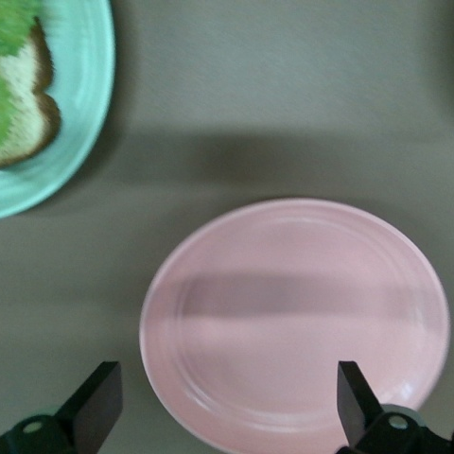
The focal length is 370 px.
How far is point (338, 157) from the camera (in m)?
0.225
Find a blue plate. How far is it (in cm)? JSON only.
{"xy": [78, 26], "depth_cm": 19.4}
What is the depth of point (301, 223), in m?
0.223
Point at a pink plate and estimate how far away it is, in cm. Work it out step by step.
Location: (287, 288)
Edges: (140, 326), (448, 326)
Size in the image = 448 − 140 = 308 px
Physical size ≈ 19.7 cm
Distance = focal length × physical size / size in the image = 370 × 19.7 / 308 = 23.7 cm
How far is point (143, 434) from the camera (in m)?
0.290
